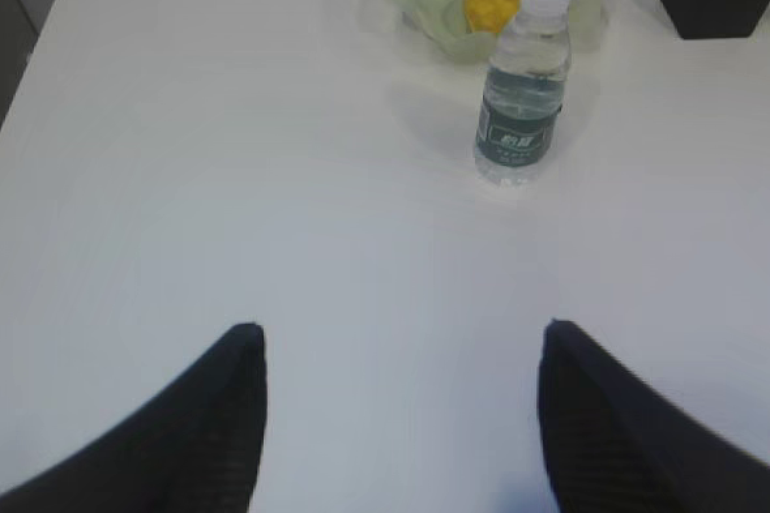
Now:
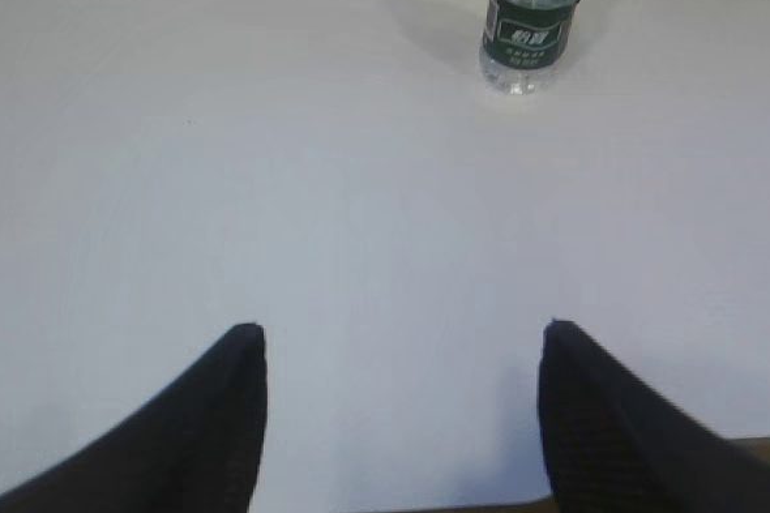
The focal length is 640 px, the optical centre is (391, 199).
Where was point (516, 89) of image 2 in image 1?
[506, 182]
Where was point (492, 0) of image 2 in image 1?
[484, 108]
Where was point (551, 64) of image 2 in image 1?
[537, 161]
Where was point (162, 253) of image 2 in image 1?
[188, 343]
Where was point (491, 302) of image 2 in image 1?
[485, 388]
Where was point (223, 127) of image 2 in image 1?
[242, 219]
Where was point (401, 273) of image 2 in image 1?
[403, 360]
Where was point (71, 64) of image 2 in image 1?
[103, 160]
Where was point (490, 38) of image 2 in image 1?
[482, 138]
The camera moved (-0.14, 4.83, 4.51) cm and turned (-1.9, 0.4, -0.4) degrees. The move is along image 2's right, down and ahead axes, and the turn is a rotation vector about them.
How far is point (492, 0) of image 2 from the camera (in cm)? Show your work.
Same point in image 1: (484, 108)
Lens distortion: small
Without the rotation = (484, 108) rotated by (1.9, -0.4, 0.4) degrees = (481, 87)
Disparity in y = 87 - 0 = 87 px
Pixels from centre = 87 - 199 = -112 px
Depth = (focal length · move down - pixels from centre · move ahead) / disparity = (640 · 4.83 - (-112) · 4.51) / 87 = (3091.2 - (-505.12)) / 87 = 3596.32 / 87 = 41.3 cm
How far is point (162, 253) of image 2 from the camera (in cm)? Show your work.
Same point in image 1: (188, 343)
Lens distortion: small
Without the rotation = (188, 343) rotated by (1.9, -0.4, 0.4) degrees = (184, 320)
Disparity in y = 320 - 253 = 67 px
Pixels from centre = 320 - 199 = 121 px
Depth = (focal length · move down - pixels from centre · move ahead) / disparity = (640 · 4.83 - 121 · 4.51) / 67 = (3091.2 - 545.71) / 67 = 2545.49 / 67 = 38.0 cm
